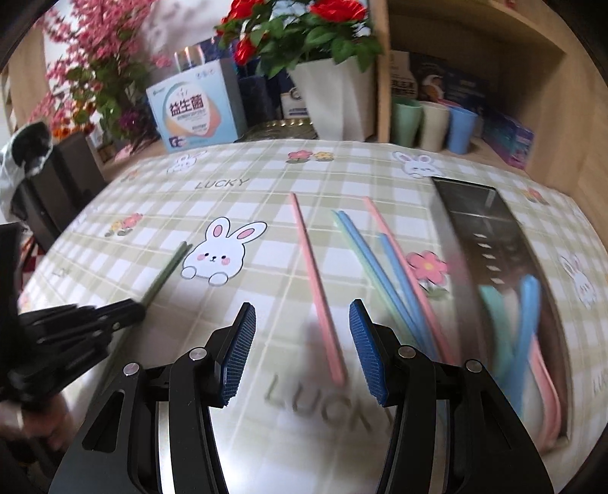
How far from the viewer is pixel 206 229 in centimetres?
26.1

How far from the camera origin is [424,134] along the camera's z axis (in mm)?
400

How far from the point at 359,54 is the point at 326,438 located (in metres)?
0.421

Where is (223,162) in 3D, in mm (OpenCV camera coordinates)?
(-141, -166, 397)

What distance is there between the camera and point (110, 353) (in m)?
0.153

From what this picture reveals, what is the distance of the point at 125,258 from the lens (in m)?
0.244

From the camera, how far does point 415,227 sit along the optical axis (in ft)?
0.745

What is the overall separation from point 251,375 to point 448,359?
141 mm

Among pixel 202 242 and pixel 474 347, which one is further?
pixel 202 242

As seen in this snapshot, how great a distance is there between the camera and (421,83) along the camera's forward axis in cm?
41.4

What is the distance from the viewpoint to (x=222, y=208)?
0.288 meters

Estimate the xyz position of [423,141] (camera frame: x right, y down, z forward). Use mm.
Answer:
(264, -237, 411)

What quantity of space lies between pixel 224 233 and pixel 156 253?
0.297 ft

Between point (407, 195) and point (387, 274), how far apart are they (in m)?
0.133

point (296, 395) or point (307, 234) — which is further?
point (307, 234)

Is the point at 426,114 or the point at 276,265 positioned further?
the point at 426,114

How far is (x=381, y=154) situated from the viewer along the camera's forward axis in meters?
0.356
